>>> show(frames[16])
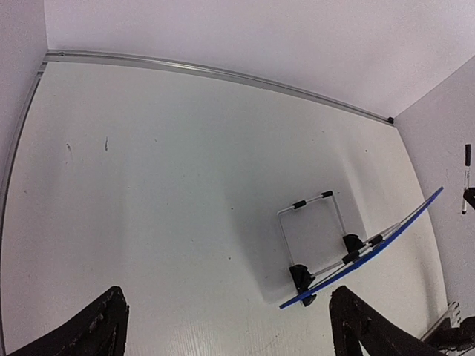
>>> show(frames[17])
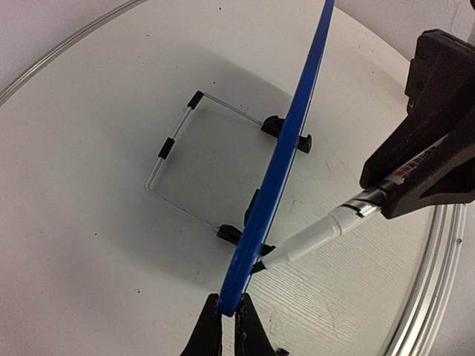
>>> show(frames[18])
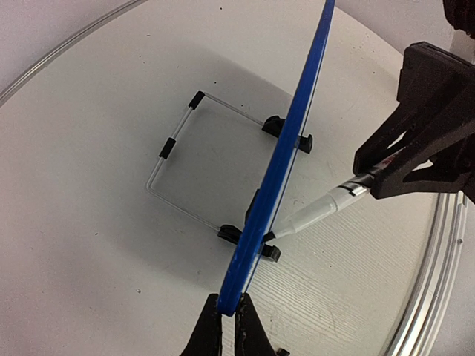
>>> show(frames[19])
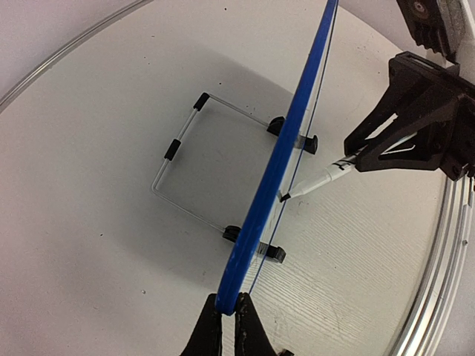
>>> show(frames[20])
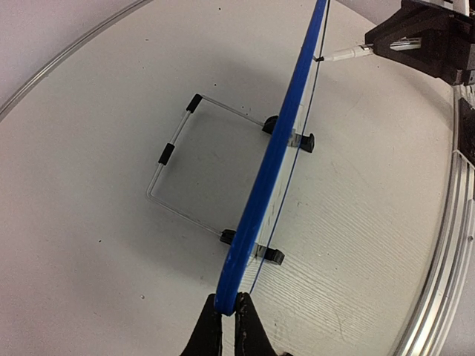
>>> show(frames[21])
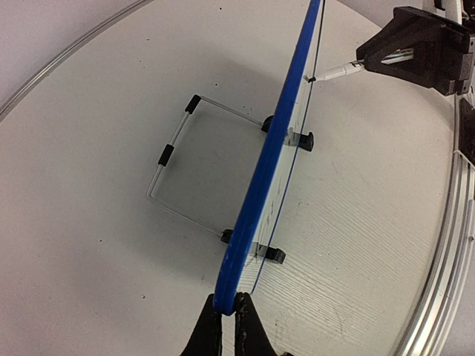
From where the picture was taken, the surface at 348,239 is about 299 mm away.
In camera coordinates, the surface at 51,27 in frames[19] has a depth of 338 mm.
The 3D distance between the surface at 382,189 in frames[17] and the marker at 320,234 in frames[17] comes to 30 mm.
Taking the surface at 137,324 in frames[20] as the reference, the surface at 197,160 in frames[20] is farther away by 81 mm.
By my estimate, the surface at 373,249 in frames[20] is 298 mm from the camera.
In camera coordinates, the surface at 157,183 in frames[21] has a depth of 298 mm.
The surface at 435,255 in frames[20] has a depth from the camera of 302 mm.
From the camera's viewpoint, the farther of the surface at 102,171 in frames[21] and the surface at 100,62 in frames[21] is the surface at 100,62 in frames[21].
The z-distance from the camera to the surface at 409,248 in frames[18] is 318 mm.
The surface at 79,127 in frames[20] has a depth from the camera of 312 mm.
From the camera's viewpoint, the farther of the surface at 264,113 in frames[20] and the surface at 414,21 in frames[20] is the surface at 264,113 in frames[20].
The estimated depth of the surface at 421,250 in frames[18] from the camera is 320 mm.
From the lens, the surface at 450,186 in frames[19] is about 369 mm away.
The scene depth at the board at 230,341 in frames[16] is 313 mm.
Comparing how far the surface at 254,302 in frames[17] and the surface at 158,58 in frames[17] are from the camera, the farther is the surface at 158,58 in frames[17].
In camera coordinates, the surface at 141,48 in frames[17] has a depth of 372 mm.
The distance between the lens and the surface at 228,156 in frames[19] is 325 mm.
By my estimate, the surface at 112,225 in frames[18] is 266 mm from the camera.
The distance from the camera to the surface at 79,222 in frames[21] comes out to 268 mm.
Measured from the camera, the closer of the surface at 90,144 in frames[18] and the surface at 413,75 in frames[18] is the surface at 413,75 in frames[18].
